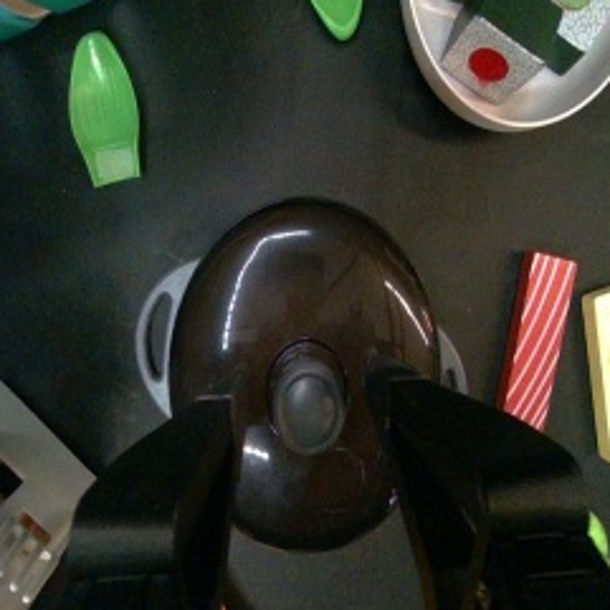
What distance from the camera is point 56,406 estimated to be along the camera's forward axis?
0.226m

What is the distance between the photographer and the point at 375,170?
219 mm

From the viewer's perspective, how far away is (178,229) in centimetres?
21.8

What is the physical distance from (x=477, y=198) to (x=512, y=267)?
3.7cm

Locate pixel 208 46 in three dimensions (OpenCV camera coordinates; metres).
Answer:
(-0.050, -0.102, 0.208)

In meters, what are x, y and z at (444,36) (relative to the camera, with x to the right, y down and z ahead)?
(0.073, -0.106, 0.210)

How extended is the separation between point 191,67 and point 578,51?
0.630 feet

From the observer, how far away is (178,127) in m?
0.212

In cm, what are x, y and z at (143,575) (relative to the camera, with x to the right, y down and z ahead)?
(-2.9, 3.6, 6.9)

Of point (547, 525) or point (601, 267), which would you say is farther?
point (601, 267)

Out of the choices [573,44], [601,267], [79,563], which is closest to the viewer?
[79,563]

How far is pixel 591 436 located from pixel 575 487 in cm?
21.7

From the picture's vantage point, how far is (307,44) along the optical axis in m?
0.210

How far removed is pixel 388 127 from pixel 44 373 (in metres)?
0.220

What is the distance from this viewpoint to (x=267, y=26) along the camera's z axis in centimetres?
20.8

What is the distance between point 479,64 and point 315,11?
8.6 cm

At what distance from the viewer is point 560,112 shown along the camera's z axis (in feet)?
0.643

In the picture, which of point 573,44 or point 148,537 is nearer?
point 148,537

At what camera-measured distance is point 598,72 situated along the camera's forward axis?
7.76 inches

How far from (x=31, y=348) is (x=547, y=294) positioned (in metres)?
0.292

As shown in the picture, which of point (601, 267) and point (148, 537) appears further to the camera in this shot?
point (601, 267)

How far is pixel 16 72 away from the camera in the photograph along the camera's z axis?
0.673 feet

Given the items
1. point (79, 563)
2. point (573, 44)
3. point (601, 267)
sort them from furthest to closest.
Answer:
point (601, 267) → point (573, 44) → point (79, 563)
